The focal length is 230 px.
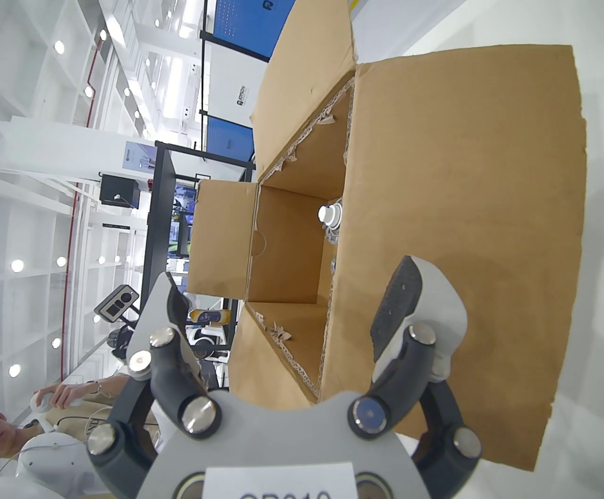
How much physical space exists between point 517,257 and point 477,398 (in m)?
0.073

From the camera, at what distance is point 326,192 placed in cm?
42.8

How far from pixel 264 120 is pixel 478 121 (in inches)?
11.90

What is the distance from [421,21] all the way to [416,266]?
1724 millimetres

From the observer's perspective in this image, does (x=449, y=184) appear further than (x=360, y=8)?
No

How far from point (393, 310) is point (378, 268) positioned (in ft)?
0.203

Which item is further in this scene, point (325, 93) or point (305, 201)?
point (305, 201)

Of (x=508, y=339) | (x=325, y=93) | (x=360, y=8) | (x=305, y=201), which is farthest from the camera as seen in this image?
(x=360, y=8)

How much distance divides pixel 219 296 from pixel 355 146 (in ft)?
1.297

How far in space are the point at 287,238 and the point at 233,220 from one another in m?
0.111

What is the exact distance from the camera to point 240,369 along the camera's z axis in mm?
329

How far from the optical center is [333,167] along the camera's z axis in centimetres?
30.1

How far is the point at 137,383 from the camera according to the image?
0.073 meters

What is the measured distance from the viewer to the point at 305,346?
255mm

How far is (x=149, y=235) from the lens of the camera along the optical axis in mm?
810

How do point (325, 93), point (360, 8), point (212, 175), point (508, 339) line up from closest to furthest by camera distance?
point (508, 339) → point (325, 93) → point (360, 8) → point (212, 175)

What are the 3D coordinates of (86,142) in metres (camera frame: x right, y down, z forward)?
(-2.950, -1.552, 3.025)

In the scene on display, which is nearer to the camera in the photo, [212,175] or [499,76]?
[499,76]

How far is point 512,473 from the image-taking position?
0.531ft

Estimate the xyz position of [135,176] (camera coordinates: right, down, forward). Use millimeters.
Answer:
(-2369, -1120, 3302)

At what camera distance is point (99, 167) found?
314.4 centimetres

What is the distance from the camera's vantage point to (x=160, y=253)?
2.997 ft

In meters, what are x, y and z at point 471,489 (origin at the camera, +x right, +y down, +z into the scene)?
(0.165, 0.219, 0.189)
